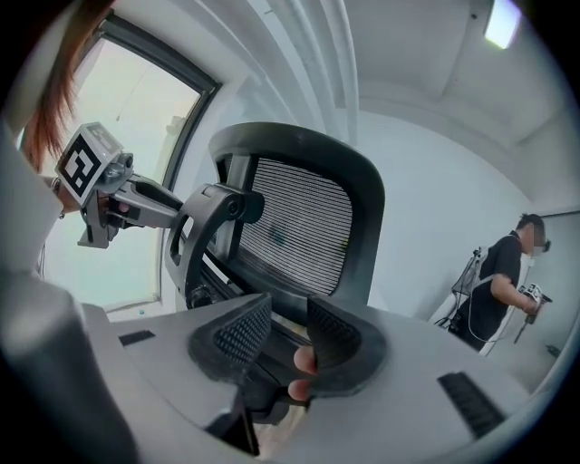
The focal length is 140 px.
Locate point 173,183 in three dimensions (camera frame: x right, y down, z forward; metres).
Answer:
(-0.713, -0.289, 0.660)

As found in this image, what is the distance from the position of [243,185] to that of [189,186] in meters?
0.691

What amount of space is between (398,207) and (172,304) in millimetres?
1844

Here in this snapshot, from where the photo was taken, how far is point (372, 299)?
1014mm

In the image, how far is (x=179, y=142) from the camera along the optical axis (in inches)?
24.58

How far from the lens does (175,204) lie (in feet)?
0.639

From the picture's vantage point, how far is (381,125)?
107.3 cm

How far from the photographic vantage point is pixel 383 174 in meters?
1.063

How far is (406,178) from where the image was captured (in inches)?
38.63

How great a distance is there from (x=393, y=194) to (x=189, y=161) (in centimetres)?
153.6

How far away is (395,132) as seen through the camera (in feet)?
3.347

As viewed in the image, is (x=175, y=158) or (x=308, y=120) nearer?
(x=175, y=158)

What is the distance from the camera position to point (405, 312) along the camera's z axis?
882 mm

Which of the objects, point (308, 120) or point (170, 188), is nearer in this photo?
point (170, 188)

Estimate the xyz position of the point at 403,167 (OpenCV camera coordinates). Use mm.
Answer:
(1053, -594, 994)

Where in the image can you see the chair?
(299,222)

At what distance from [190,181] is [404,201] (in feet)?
5.141
